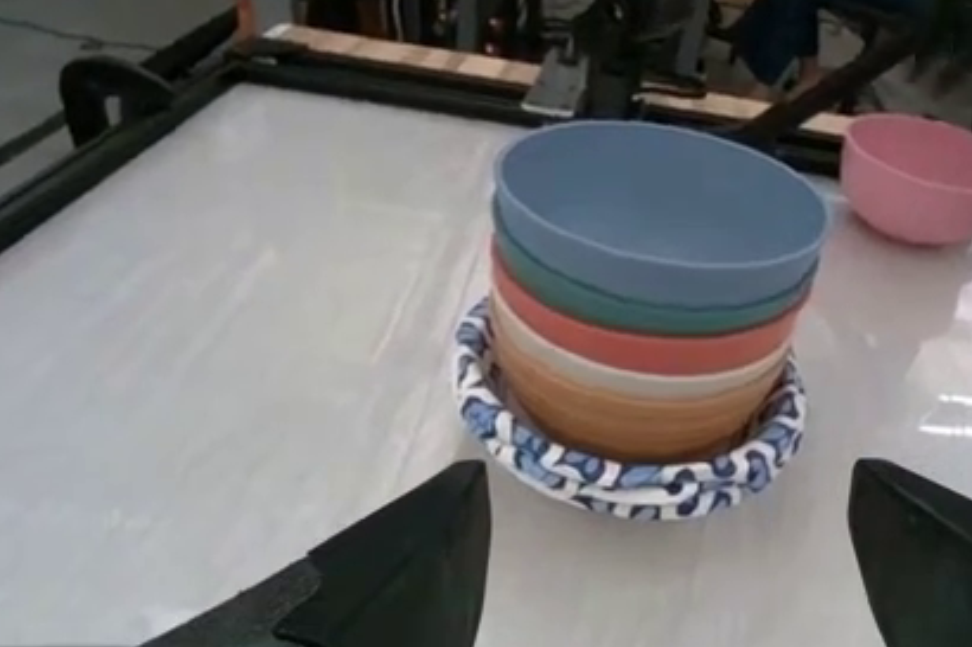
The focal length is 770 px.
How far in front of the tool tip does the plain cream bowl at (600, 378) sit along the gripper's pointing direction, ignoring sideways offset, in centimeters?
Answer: About 20.6cm.
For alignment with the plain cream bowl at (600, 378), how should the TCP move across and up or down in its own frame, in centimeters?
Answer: Left: 1.0cm, down: 6.0cm.
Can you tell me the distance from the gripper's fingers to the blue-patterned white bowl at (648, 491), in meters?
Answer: About 0.232m.
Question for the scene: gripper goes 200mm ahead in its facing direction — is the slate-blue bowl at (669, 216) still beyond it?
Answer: Yep.
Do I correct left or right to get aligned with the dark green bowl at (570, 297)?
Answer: Left.
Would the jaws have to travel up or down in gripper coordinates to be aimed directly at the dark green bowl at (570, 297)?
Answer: Down.
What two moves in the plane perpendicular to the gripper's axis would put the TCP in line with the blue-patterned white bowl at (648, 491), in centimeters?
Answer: Right: 1.0cm, down: 11.2cm.
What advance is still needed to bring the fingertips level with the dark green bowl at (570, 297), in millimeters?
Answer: About 204mm.
